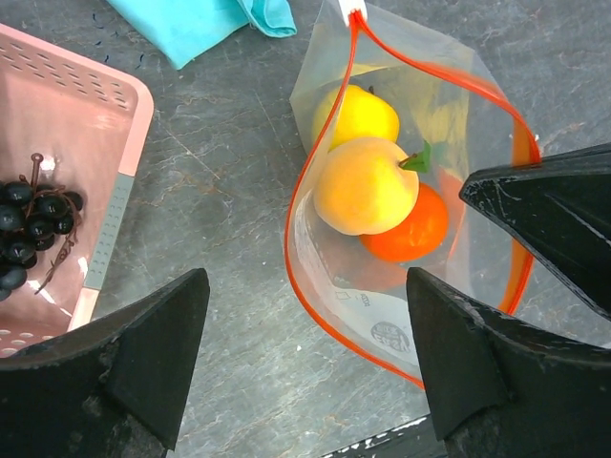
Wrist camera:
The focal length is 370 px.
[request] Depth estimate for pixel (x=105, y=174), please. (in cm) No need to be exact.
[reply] 31
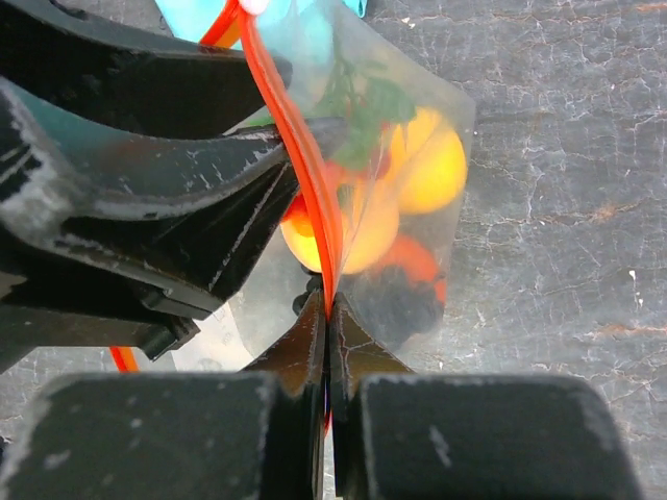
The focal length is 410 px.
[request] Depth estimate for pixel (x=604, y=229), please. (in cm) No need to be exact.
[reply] 34
